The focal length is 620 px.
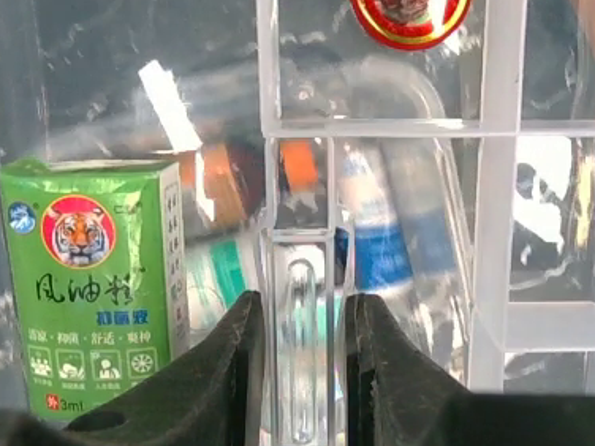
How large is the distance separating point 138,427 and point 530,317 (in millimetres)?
97

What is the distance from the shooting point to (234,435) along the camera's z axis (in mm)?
98

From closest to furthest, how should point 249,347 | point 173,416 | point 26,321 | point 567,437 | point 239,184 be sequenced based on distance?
point 567,437 → point 173,416 → point 249,347 → point 26,321 → point 239,184

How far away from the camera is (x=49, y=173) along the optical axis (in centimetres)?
12.9

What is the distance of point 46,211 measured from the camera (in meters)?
0.127

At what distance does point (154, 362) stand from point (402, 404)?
0.072m

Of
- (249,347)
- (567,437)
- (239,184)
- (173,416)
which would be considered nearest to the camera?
(567,437)

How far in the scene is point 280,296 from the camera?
135mm

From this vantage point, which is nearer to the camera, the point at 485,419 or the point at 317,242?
the point at 485,419

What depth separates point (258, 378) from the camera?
12.9 centimetres

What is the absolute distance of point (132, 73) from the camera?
13.16 inches

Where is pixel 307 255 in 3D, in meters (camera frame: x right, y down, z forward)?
(0.002, 0.007, 0.132)

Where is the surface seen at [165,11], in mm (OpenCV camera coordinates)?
(-69, -112, 336)

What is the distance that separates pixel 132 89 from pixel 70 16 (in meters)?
0.049

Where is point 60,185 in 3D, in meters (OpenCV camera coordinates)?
(-0.046, -0.007, 0.126)

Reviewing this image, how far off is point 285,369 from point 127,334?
35 mm

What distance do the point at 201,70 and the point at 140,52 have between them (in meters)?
0.034

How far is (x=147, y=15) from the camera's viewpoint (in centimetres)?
33.7

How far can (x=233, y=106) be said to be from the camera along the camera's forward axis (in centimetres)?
32.4

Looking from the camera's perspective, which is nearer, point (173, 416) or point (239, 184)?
point (173, 416)

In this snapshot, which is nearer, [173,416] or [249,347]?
[173,416]

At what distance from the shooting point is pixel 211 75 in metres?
0.330

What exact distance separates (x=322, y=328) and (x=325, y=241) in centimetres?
2.0
